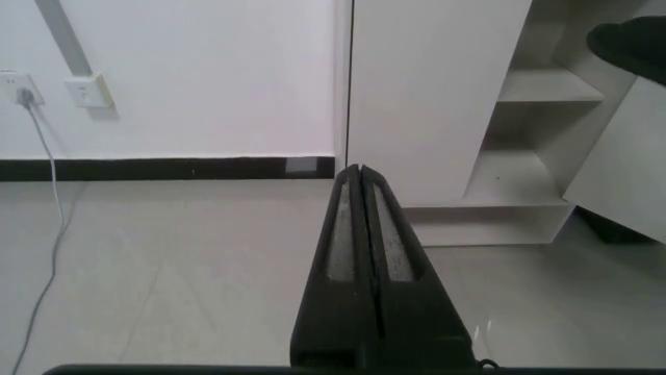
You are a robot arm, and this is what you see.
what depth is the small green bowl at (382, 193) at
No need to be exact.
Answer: no small green bowl in view
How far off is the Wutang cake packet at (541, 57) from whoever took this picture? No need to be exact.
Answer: not visible
